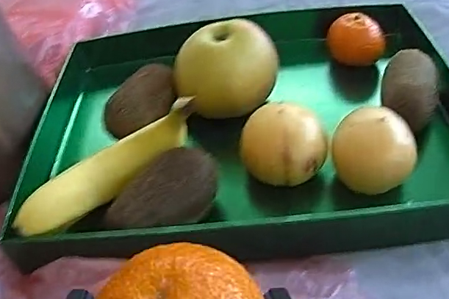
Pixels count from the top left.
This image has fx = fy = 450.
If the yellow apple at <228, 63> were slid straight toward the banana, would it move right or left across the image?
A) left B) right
A)
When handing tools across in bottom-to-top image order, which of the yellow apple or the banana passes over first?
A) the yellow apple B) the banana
B)
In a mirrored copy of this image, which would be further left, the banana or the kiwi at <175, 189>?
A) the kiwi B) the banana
A)
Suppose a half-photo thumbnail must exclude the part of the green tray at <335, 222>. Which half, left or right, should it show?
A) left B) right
A)
